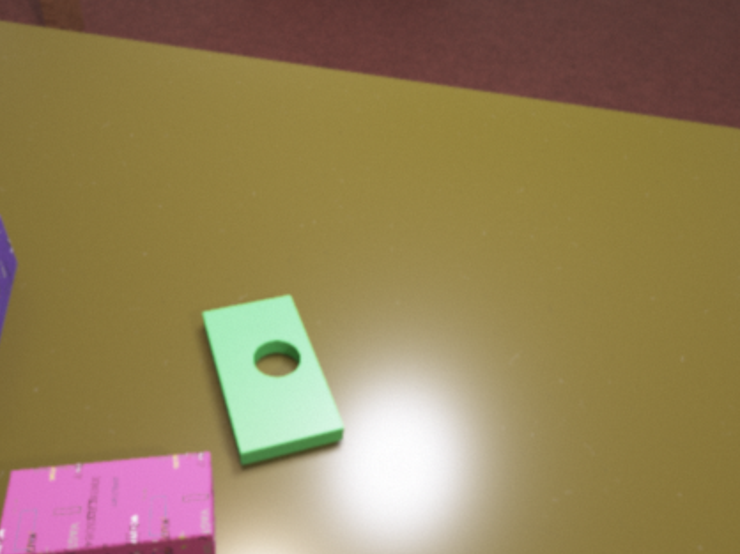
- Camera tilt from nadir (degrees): 47
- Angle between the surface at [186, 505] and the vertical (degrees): 90
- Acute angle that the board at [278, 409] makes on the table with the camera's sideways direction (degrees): 69
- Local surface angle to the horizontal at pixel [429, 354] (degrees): 0
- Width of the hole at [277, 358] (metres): 0.028
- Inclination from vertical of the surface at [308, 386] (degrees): 90
